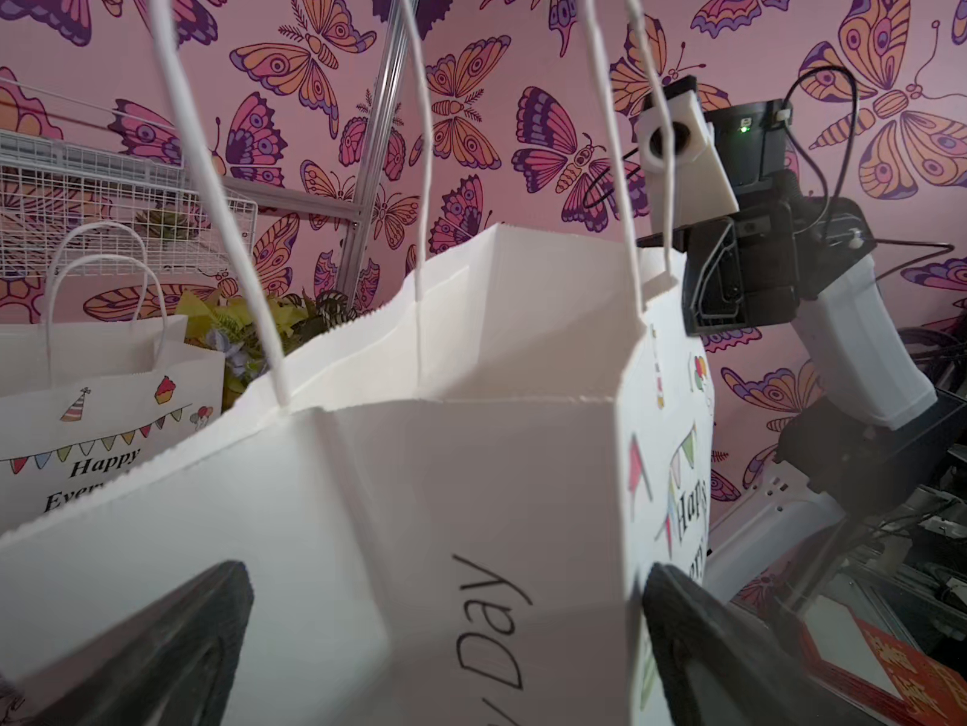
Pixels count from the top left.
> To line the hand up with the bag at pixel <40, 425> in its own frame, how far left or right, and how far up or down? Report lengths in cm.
left: 30.7, down: 9.3
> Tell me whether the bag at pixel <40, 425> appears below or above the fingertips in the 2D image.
above
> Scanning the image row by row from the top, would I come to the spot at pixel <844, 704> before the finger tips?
no
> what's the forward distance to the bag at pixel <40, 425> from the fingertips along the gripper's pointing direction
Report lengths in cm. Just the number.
18.7
